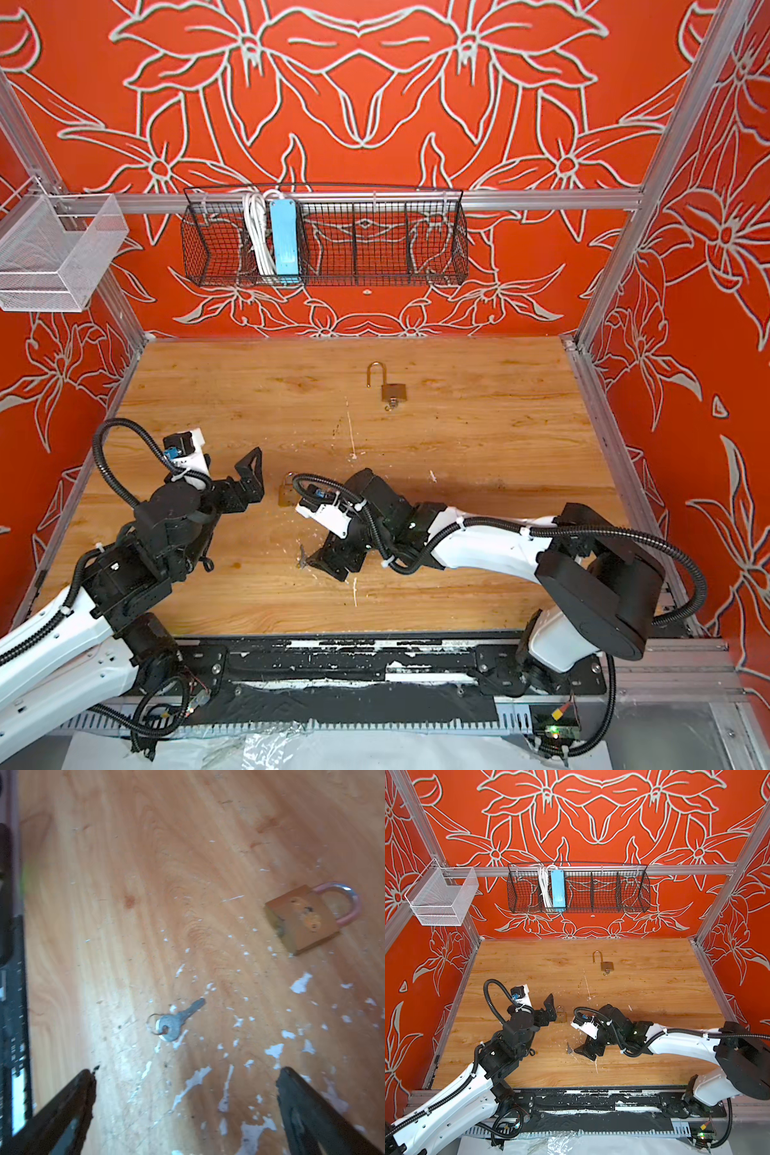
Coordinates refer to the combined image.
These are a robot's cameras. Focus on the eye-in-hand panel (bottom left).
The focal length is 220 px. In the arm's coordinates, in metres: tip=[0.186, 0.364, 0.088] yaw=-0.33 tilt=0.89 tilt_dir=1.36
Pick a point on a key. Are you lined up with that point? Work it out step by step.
Key: pixel (175, 1023)
Spot straight below the gripper: (198, 1069)
Gap right in the image ≈ -0.018 m
Gap up in the image ≈ 0.031 m
Image right, in the arm's axes = (cos(yaw), sin(yaw)) = (cos(-0.33), sin(-0.33)) = (0.946, -0.324)
Image up, in the arm's axes = (-sin(yaw), cos(yaw)) = (0.324, 0.946)
Move = gap right × image right + gap up × image up = -0.018 × (0.946, -0.324) + 0.031 × (0.324, 0.946) = (-0.007, 0.035) m
New position = tip + move = (0.186, 0.364) + (-0.007, 0.035) = (0.179, 0.399) m
Length of the move = √((-0.007)² + 0.035²) = 0.036 m
Lined up (within 0.02 m)? 0.036 ≥ 0.02, so no
